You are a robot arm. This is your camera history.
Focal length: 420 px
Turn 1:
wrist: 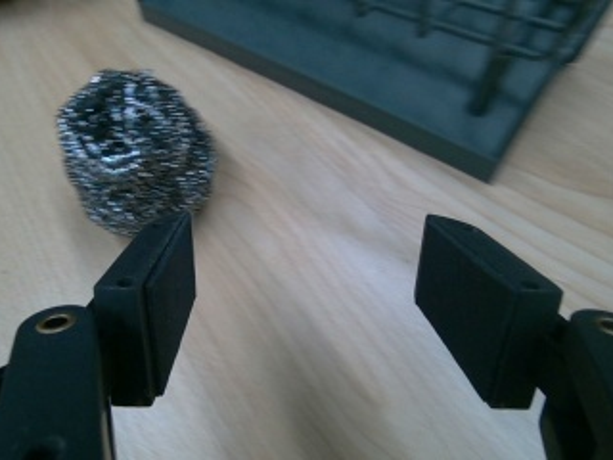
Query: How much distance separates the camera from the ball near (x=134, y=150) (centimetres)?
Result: 14.6 centimeters.
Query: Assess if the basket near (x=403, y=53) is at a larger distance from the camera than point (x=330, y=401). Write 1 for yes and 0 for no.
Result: 1
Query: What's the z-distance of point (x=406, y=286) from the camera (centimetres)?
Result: 15.6 centimeters.
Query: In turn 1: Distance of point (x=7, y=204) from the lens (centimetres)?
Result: 18.4 centimeters.
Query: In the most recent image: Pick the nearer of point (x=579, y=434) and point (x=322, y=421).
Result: Point (x=579, y=434).
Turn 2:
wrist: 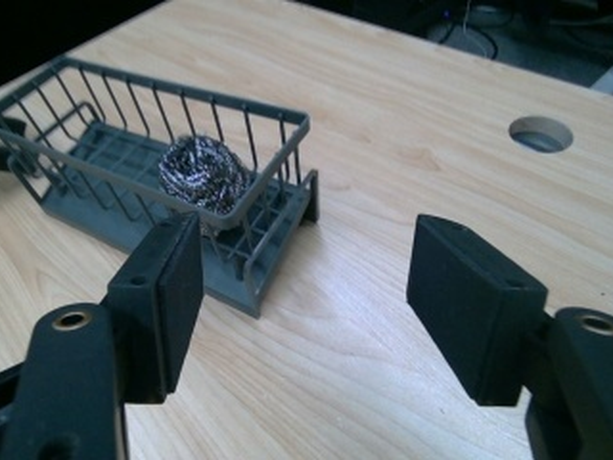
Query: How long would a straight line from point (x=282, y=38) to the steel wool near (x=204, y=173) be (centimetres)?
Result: 34.5 centimeters.
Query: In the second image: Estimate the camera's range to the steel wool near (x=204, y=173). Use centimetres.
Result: 23.3 centimeters.
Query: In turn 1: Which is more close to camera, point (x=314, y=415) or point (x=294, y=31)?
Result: Point (x=314, y=415).
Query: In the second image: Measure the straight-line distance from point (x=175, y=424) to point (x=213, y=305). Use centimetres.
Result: 7.9 centimeters.
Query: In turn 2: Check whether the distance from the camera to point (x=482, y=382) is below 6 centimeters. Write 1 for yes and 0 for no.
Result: 0
